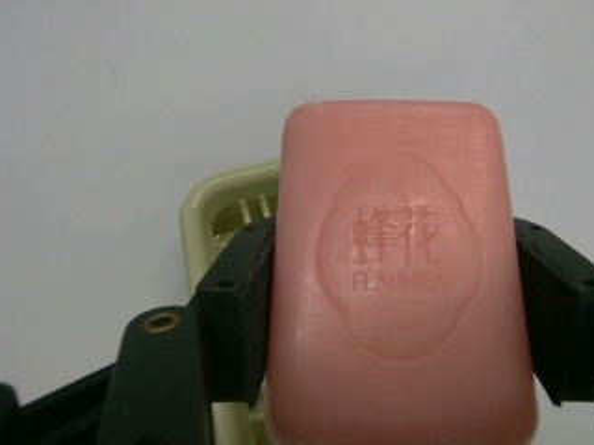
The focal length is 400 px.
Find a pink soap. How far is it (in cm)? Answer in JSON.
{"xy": [401, 360], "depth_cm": 6.6}
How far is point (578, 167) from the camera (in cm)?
21.6
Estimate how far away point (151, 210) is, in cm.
19.4
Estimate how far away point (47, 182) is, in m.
0.198
